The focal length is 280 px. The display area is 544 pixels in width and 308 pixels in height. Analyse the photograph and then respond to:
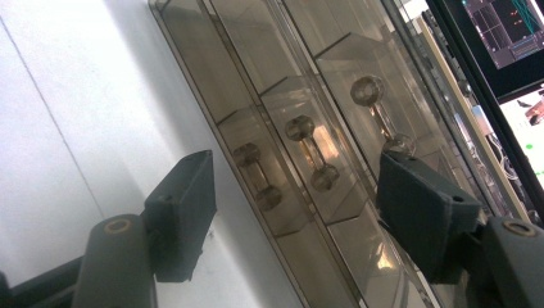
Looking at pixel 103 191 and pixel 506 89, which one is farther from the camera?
pixel 506 89

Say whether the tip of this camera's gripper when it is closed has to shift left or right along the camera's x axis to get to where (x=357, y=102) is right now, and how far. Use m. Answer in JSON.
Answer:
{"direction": "right", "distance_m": 0.023}

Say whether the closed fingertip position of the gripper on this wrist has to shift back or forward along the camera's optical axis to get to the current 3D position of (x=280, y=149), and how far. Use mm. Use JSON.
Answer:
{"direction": "forward", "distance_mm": 26}

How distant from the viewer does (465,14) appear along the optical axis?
4.404 feet

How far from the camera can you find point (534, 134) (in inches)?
49.24

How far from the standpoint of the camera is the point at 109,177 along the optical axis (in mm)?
109

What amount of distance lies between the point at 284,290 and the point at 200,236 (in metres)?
0.088

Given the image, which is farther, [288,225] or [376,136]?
[288,225]

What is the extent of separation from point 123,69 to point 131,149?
0.133ft

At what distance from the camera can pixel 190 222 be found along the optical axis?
0.078 m

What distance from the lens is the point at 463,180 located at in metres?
0.088

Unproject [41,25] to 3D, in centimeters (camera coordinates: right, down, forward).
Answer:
(-9.3, -5.2, 11.2)

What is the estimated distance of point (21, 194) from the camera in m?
0.088

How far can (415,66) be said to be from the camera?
0.099 meters

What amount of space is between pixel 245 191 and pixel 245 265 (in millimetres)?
38

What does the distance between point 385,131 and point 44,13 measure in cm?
14.6

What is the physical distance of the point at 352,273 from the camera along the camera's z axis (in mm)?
138

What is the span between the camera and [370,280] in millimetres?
134

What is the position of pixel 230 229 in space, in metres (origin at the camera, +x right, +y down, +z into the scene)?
(-0.021, 0.039, 0.142)

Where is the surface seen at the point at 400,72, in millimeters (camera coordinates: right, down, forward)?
(47, -29, 101)

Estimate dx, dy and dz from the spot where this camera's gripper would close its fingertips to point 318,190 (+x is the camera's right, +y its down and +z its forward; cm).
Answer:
(1.4, 1.1, 2.2)

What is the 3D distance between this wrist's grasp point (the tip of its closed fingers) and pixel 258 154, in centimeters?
3.8

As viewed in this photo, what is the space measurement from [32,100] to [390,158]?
0.421 ft

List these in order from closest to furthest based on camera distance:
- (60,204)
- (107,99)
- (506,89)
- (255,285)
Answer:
(60,204) → (107,99) → (255,285) → (506,89)

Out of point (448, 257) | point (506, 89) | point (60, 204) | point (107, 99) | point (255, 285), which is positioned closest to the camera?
point (448, 257)

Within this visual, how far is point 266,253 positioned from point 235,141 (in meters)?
0.064
